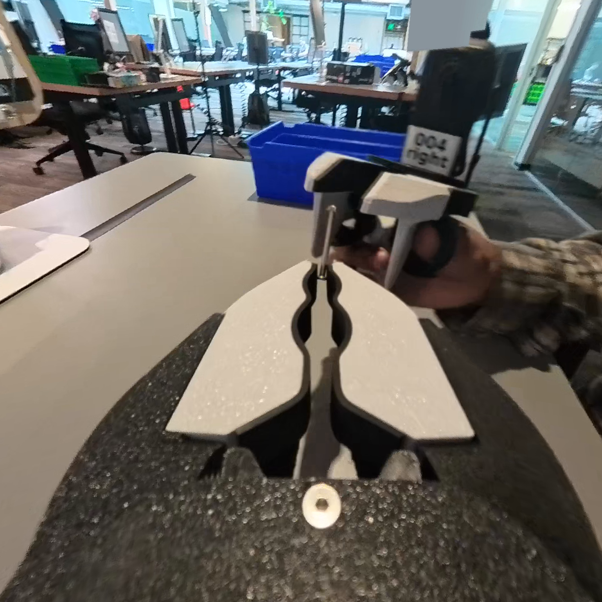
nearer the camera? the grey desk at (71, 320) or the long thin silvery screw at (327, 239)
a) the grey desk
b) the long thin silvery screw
b

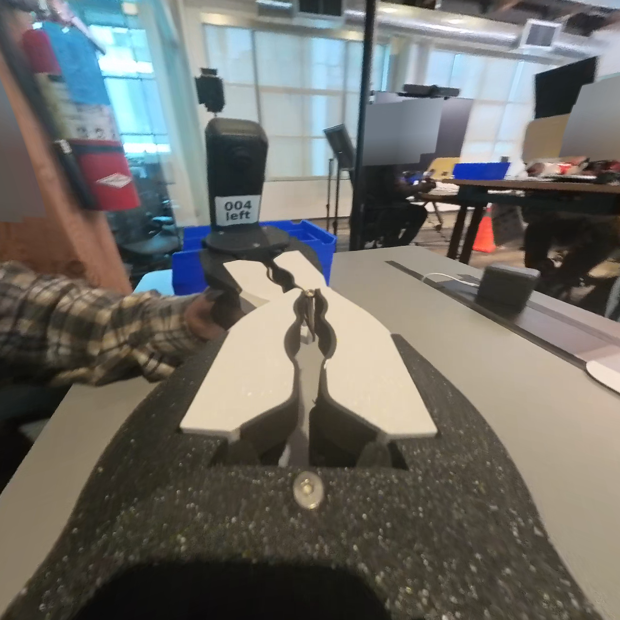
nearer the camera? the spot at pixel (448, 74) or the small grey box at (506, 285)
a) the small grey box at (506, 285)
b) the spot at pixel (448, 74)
a

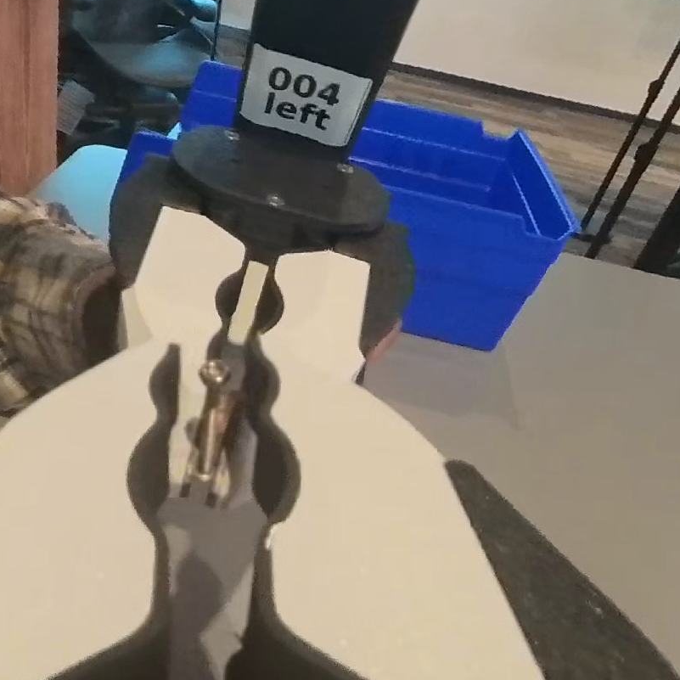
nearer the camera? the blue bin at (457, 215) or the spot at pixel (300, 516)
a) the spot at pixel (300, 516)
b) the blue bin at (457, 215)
a

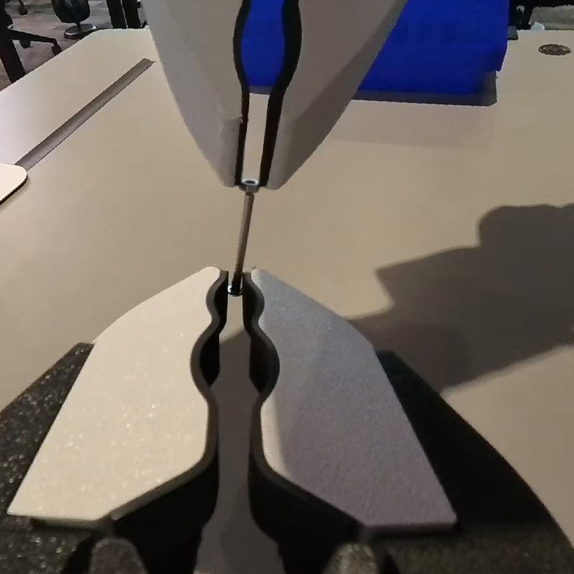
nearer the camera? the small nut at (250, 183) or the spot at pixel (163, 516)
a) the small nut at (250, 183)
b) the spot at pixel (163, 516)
b

